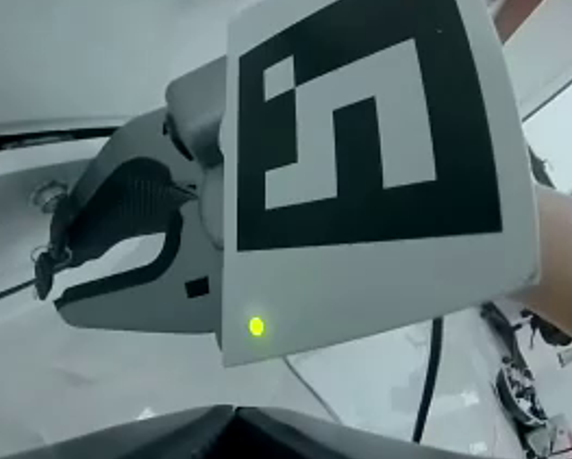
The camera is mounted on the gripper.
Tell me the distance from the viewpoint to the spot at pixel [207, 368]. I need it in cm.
41.7 centimeters from the camera.
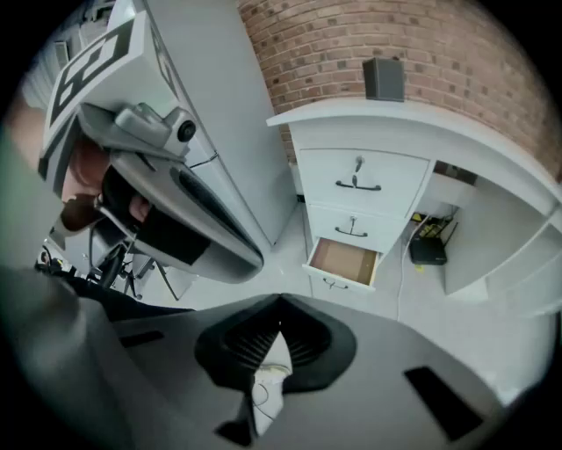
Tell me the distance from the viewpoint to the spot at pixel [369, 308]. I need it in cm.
52.6 centimeters from the camera.
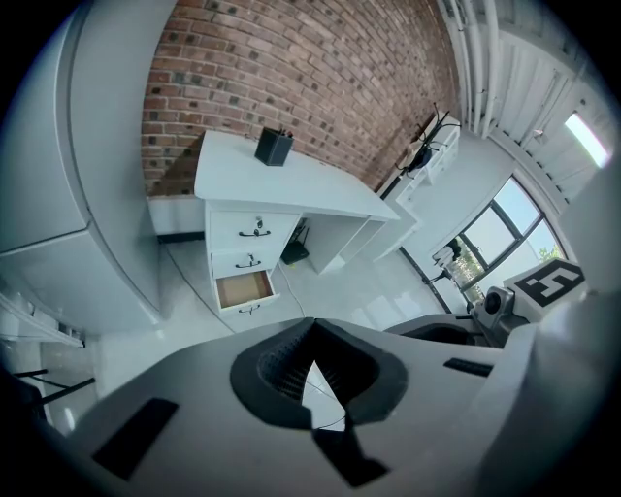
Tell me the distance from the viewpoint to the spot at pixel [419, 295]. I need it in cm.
192.7 centimeters from the camera.
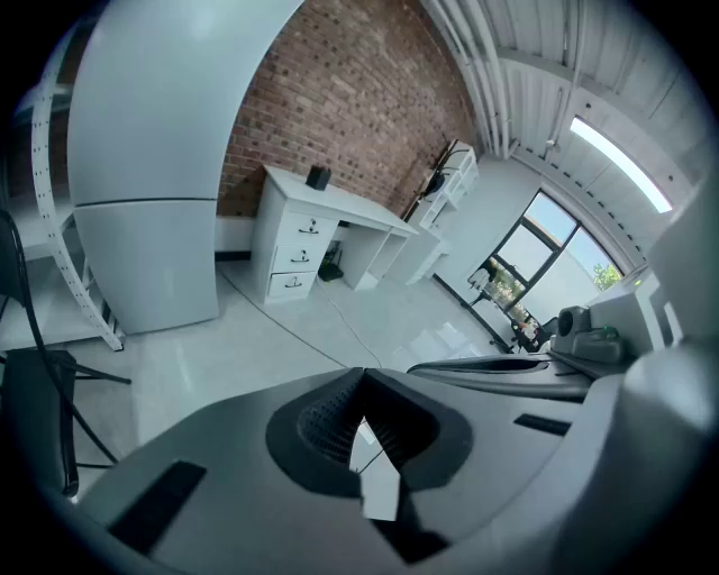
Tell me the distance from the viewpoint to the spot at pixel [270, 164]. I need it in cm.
88.2 centimeters from the camera.
